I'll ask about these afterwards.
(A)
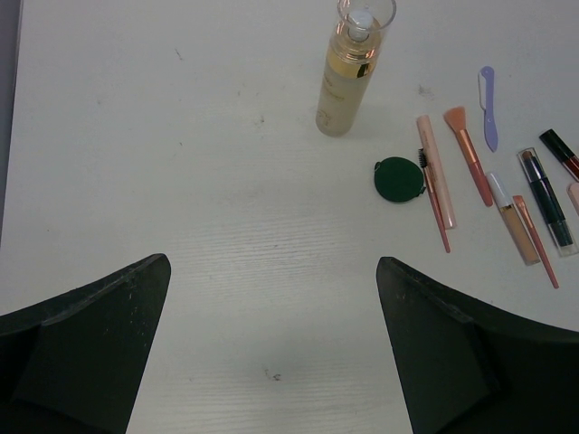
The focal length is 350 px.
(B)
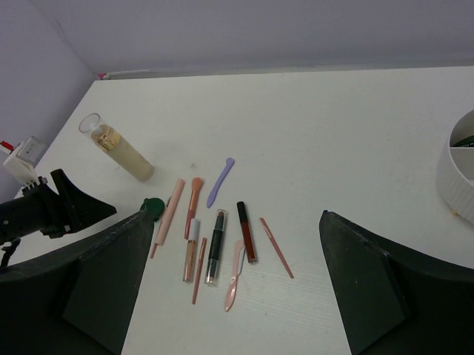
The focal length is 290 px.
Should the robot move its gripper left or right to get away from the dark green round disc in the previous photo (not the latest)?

left

